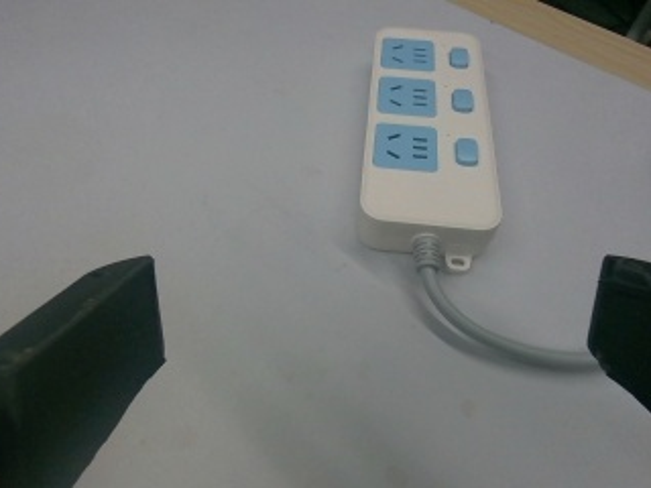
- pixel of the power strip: (428,139)
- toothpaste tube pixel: No toothpaste tube in view.
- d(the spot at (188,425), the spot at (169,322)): 5.0 cm.
